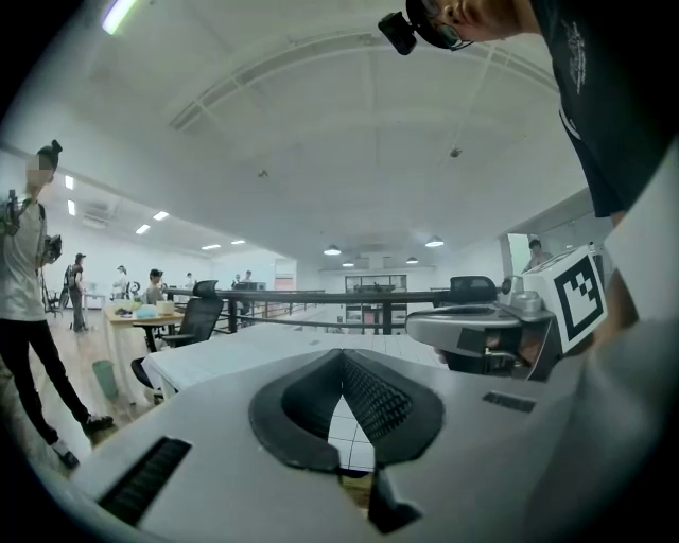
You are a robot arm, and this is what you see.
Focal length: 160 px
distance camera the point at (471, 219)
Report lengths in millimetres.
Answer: About 3806 millimetres.
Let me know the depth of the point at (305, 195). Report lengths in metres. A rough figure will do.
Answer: About 3.63 metres.
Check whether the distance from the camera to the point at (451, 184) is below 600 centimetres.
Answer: Yes.
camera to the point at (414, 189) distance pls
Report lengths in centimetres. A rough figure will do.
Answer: About 327 centimetres.
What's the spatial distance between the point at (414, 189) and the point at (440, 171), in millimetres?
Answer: About 732 millimetres.
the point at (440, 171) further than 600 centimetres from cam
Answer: No.
